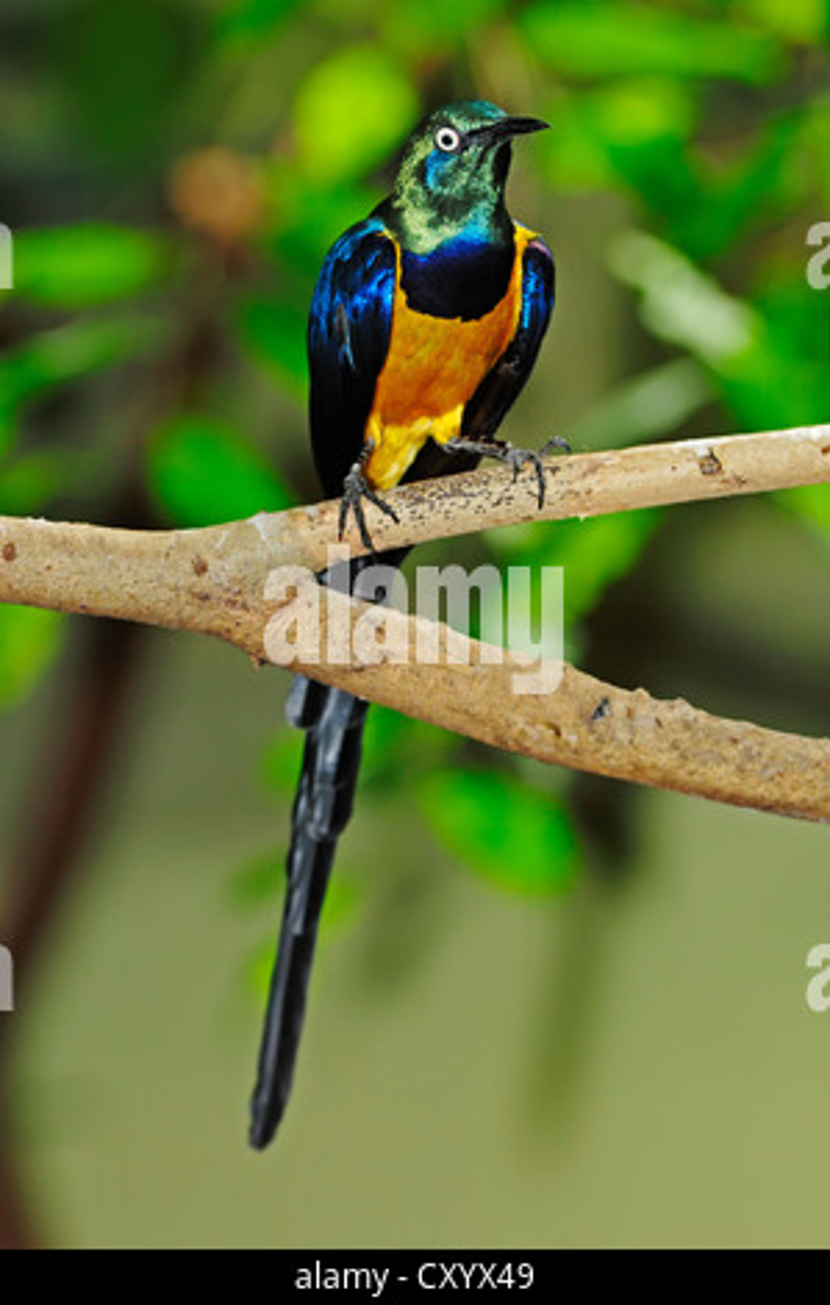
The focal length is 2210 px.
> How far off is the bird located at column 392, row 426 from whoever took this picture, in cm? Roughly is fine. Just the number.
69
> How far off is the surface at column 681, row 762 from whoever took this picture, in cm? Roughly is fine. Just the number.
65
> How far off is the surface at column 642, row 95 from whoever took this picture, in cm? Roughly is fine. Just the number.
86
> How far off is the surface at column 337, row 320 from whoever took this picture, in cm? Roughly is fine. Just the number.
67
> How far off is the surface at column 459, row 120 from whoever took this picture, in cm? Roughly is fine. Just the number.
63
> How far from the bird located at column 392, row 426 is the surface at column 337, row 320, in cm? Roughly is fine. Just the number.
4
